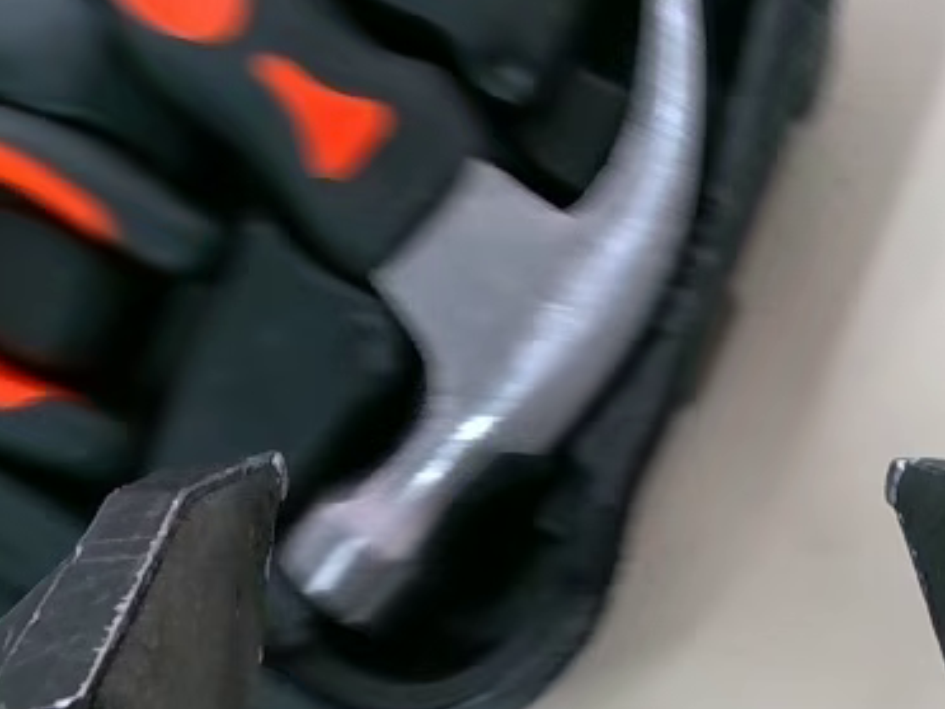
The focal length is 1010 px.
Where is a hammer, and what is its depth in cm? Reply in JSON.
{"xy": [522, 311], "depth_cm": 13.2}
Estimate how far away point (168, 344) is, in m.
0.155
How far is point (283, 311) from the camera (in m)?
0.147
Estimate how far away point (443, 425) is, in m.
0.133
